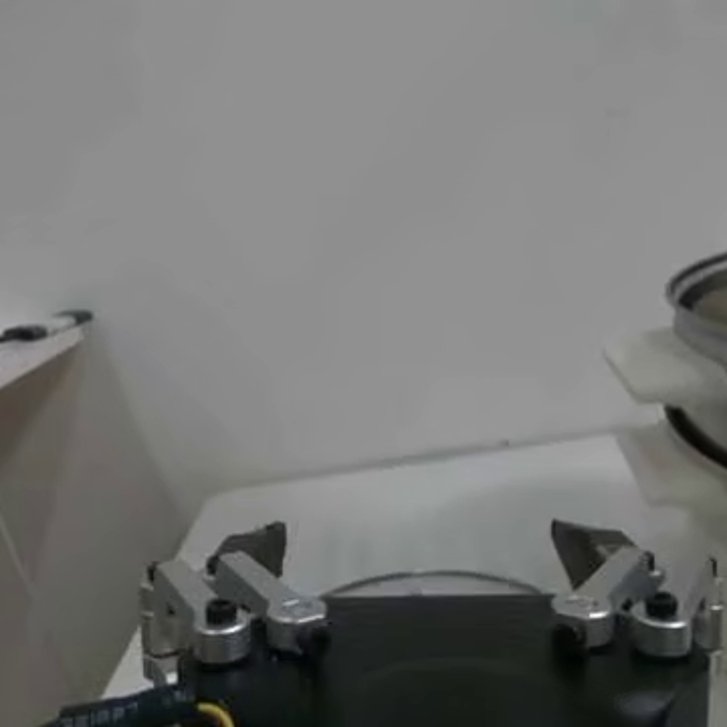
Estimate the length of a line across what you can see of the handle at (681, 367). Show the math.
Actual size ~ 5.5 cm
Endpoints: (612, 367), (721, 367)
Size in pixels = 721 - 612 = 109 px
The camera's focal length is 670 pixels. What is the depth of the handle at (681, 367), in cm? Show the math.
Distance from the camera = focal length * actual size / size in pixels = 670 * 5.5 / 109 = 33.8 cm
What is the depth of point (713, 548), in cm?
36.6
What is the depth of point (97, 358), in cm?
71.8
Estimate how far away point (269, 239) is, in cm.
67.3
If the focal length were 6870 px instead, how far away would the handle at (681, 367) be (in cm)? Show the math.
Distance from the camera = focal length * actual size / size in pixels = 6870 * 5.5 / 109 = 346.7 cm
